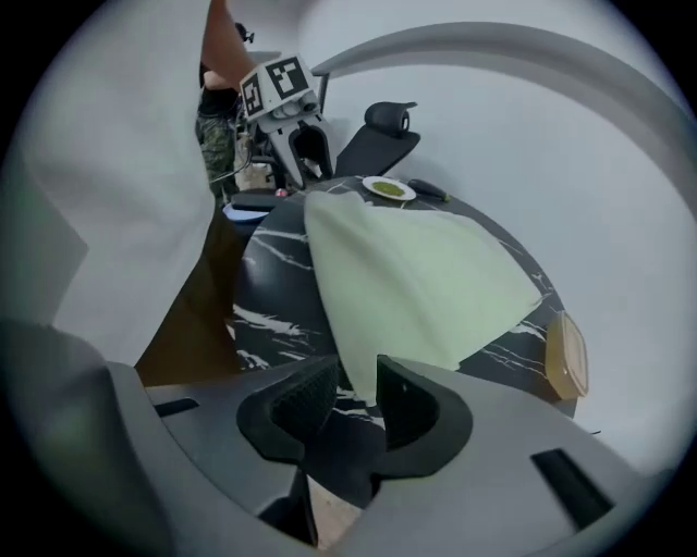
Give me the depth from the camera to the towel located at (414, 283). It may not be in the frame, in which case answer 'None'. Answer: 21.1 centimetres.
